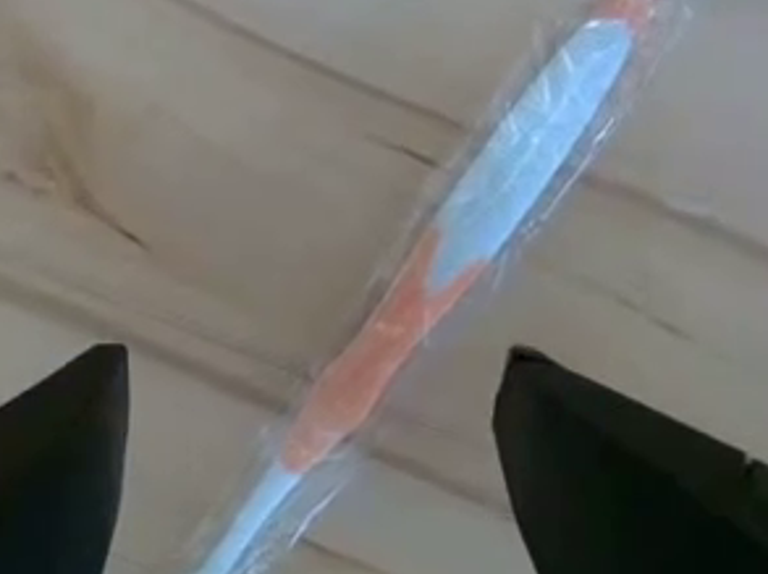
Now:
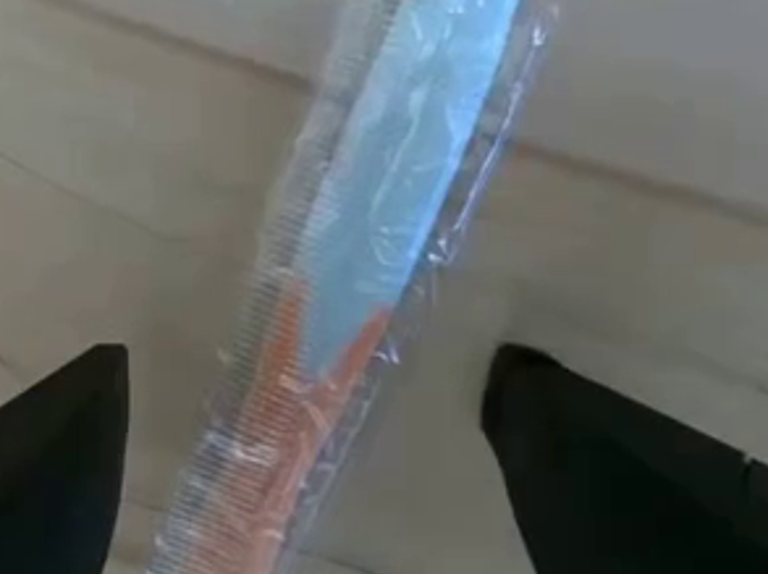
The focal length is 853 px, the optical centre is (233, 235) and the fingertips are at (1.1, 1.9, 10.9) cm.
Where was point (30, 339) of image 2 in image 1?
[167, 235]
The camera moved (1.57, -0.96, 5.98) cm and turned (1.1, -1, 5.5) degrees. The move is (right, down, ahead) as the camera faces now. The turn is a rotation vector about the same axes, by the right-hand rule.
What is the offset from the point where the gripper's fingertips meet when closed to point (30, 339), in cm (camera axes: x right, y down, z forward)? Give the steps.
Match in image 1: (167, 235)
Lens distortion: small
Corrected for the turn = (167, 235) rotated by (-1.1, 1, -5.5) degrees = (183, 257)
Shift in x = 183 - 30 = 153 px
Pixels from centre = 183 - 233 = -50 px
Depth = (focal length · move right - pixels from centre · move ahead) / shift = (853 · 1.57 - (-50) · 5.98) / 153 = (1339.21 - (-299)) / 153 = 1638.21 / 153 = 10.7 cm
Right of the camera = (x - centre x) · depth / focal length = (30 - 233) · 10.7 / 853 = -2.5 cm
Down from the camera = (y - centre y) · depth / focal length = (339 - 235) · 10.7 / 853 = 1.3 cm
From the fingertips = (right, down, depth) - fingertips = (-2.5, 1.3, 10.7) - (1.1, 1.9, 10.9) = (-3.6, -0.6, -0.2) cm
Between the fingers? maybe
